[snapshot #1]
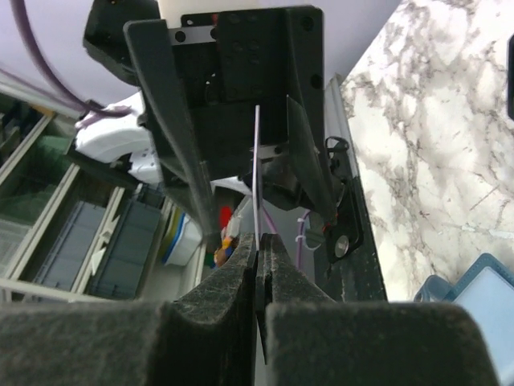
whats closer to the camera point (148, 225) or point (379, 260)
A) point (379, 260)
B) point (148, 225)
A
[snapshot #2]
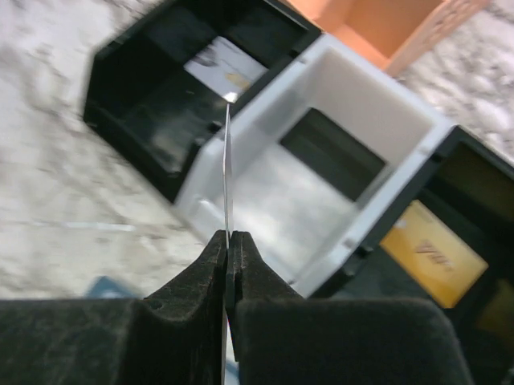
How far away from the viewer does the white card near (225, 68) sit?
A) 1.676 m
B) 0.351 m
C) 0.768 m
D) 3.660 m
B
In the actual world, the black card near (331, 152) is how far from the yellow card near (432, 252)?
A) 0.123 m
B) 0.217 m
A
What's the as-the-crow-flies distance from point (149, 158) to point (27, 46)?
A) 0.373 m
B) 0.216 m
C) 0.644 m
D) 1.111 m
B
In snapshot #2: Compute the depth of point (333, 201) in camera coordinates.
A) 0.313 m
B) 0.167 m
A
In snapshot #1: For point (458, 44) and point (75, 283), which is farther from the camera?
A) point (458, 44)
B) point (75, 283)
B
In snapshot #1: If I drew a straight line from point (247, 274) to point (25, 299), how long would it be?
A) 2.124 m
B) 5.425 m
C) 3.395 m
A
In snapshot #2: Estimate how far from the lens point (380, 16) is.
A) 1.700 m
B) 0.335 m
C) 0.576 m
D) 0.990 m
B
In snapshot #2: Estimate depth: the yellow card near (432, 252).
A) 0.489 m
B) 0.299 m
B
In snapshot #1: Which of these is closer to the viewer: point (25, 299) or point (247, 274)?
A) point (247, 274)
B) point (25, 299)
A
